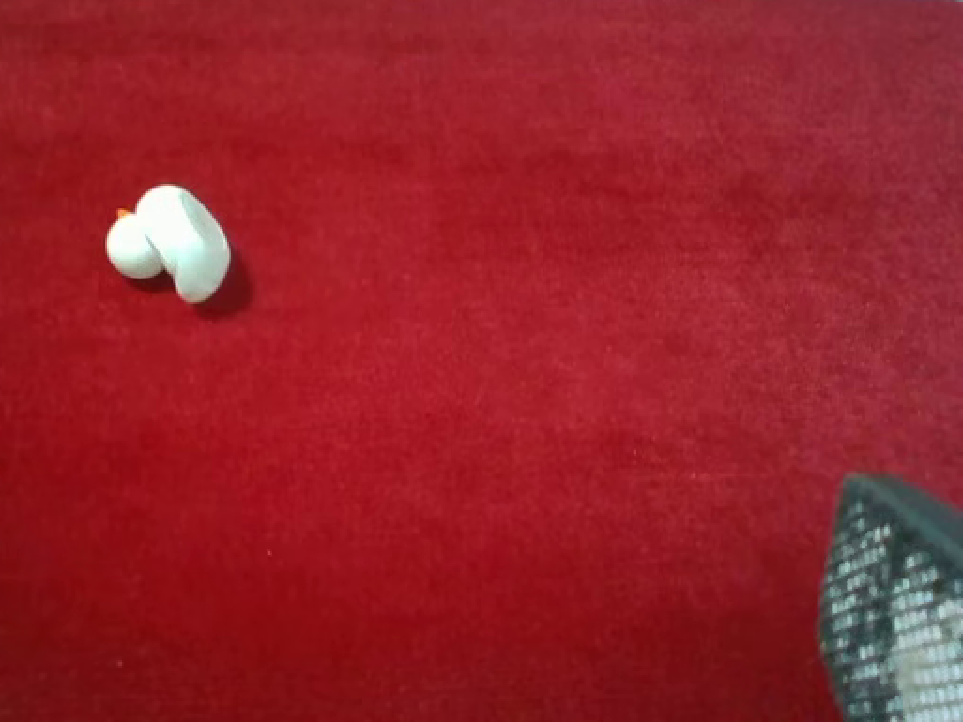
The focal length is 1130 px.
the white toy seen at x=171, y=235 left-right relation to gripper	left
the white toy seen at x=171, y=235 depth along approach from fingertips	13.5 inches
